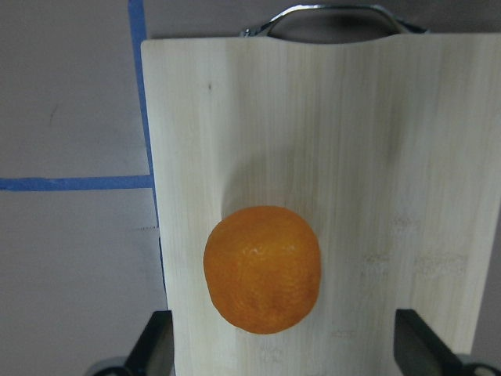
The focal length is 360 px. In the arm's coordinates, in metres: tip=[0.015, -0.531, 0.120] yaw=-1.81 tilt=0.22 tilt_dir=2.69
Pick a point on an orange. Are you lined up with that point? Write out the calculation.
Orange: at (261, 256)
Spot straight below the gripper: (278, 279)
Error right in the picture ≈ -0.009 m
Error up in the picture ≈ 0.010 m
Picture right, in the arm's axes = (cos(yaw), sin(yaw)) = (cos(-1.81), sin(-1.81)) = (-0.237, -0.972)
Picture up, in the arm's axes = (-sin(yaw), cos(yaw)) = (0.972, -0.237)
Move = error right · picture right + error up · picture up = -0.009 · (-0.237, -0.972) + 0.010 · (0.972, -0.237) = (0.012, 0.006) m
Goal = tip + move = (0.015, -0.531) + (0.012, 0.006) = (0.027, -0.525) m
Distance to move = √(0.012² + 0.006²) = 0.013 m
Lined up (within 0.02 m)? 0.013 < 0.02, so yes
